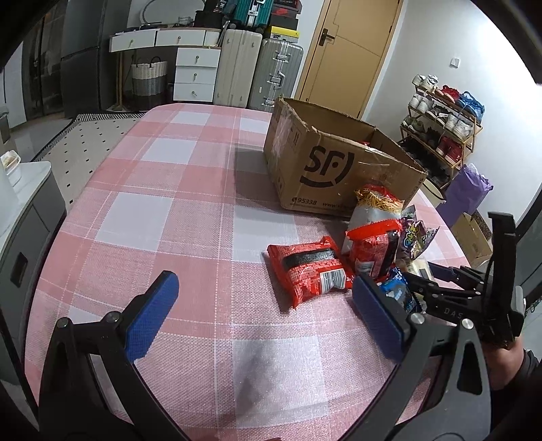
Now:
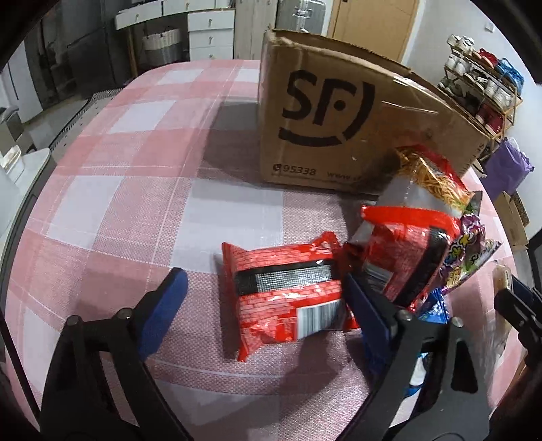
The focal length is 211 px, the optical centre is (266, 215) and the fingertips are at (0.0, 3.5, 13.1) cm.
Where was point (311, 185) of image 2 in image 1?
[311, 211]
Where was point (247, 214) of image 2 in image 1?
[275, 229]
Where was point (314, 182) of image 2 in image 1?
[314, 209]
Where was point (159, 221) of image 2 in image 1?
[216, 232]
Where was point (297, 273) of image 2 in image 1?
[317, 254]
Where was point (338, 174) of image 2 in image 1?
[329, 204]
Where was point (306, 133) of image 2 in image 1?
[315, 180]
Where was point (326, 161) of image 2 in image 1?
[323, 196]
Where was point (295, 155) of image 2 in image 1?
[306, 192]
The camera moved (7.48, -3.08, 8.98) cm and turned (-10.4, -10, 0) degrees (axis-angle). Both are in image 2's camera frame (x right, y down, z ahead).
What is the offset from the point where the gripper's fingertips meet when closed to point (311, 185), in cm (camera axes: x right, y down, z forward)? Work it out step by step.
Same point in image 1: (311, 211)
Lens distortion: small
Corrected for the turn = (311, 211) rotated by (10.4, 10, 0) degrees = (353, 171)
Parallax in x = 353 − 311 = 42 px
Pixels from centre = 353 − 266 = 87 px
Depth = (focal length × move right − pixels from centre × move ahead) / parallax = (211 × 7.48 − 87 × 8.98) / 42 = (1578.28 − 781.26) / 42 = 797.02 / 42 = 19.0 cm
Right of the camera = (x − centre x) × depth / focal length = (311 − 266) × 19.0 / 211 = 4.1 cm
Down from the camera = (y − centre y) × depth / focal length = (185 − 215) × 19.0 / 211 = -2.7 cm
Offset = (right, down, depth) − fingertips = (4.1, -2.7, 19.0) − (0.0, 3.5, 13.1) = (4.1, -6.2, 5.9) cm
Is that point where the fingertips would close? no
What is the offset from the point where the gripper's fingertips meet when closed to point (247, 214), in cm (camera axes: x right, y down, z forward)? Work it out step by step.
Same point in image 1: (275, 229)
Lens distortion: small
Corrected for the turn = (275, 229) rotated by (10.4, 10, 0) degrees = (313, 190)
Parallax in x = 313 − 247 = 66 px
Pixels from centre = 313 − 266 = 47 px
Depth = (focal length × move right − pixels from centre × move ahead) / parallax = (211 × 7.48 − 47 × 8.98) / 66 = (1578.28 − 422.06) / 66 = 1156.22 / 66 = 17.5 cm
Right of the camera = (x − centre x) × depth / focal length = (247 − 266) × 17.5 / 211 = -1.6 cm
Down from the camera = (y − centre y) × depth / focal length = (214 − 215) × 17.5 / 211 = -0.1 cm
Offset = (right, down, depth) − fingertips = (-1.6, -0.1, 17.5) − (0.0, 3.5, 13.1) = (-1.6, -3.6, 4.4) cm
Is that point where the fingertips would close? no
